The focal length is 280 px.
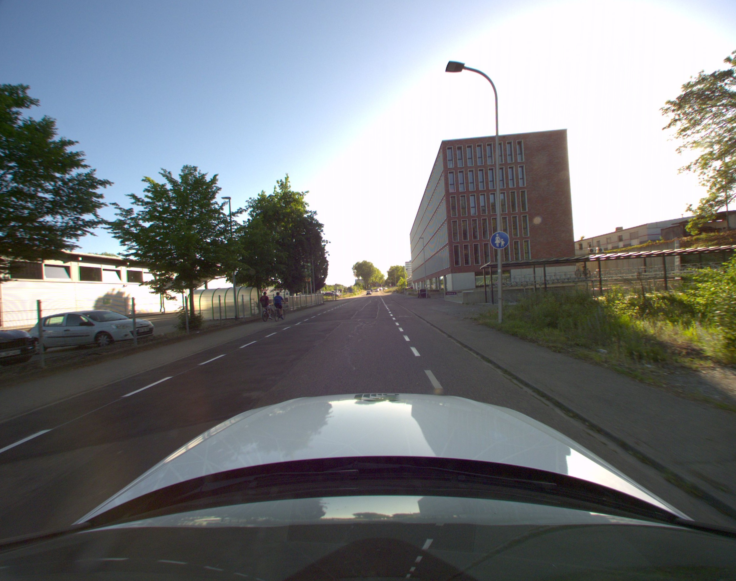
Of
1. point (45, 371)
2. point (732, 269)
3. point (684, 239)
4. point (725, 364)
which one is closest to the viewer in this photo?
point (725, 364)

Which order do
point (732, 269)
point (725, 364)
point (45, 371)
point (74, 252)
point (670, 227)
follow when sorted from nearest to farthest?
point (725, 364)
point (45, 371)
point (74, 252)
point (732, 269)
point (670, 227)

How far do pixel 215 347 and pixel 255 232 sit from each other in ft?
38.6

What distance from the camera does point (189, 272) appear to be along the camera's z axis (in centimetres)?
1180

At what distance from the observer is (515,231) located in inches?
1683

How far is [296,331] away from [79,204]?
725cm

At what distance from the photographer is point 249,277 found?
19922 mm

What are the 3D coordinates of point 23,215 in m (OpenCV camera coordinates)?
(-7.67, -1.60, 6.04)

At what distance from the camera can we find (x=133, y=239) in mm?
11099

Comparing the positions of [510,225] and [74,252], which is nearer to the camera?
[74,252]

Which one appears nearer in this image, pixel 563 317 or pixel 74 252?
pixel 74 252

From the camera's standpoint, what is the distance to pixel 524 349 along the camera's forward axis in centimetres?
646

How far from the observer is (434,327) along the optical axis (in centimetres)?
1110

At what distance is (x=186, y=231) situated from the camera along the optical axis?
35.1 ft

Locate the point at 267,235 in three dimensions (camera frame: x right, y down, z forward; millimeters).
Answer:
(-8170, -4107, 21274)

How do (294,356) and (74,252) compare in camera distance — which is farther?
(74,252)

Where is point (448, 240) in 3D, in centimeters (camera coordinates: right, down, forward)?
(1051, -672, 3836)

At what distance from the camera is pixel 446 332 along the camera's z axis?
9550 mm

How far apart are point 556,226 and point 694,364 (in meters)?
38.2

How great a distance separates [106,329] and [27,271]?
4.00 meters

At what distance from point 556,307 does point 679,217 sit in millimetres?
55125

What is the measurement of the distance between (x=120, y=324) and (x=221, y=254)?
4.47m

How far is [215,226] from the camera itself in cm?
1345
